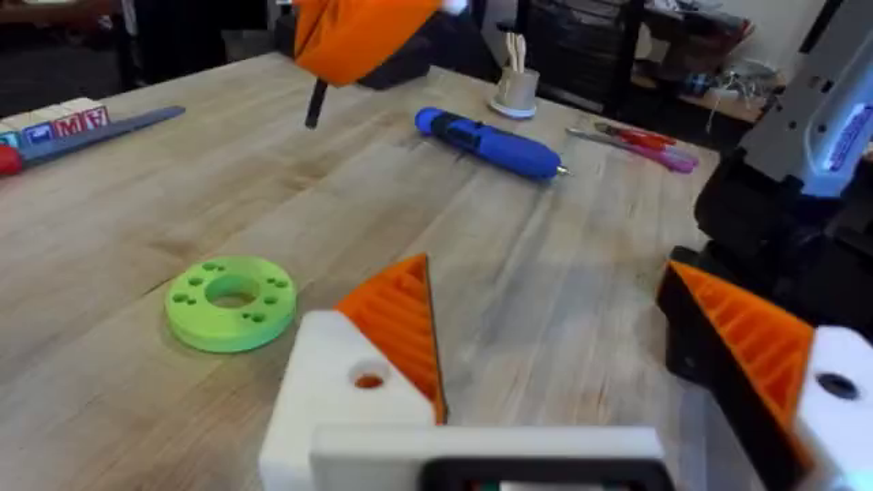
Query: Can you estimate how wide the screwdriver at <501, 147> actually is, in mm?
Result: 42
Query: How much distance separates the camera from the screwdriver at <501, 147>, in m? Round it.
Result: 0.63
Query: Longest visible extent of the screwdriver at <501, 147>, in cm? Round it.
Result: 22
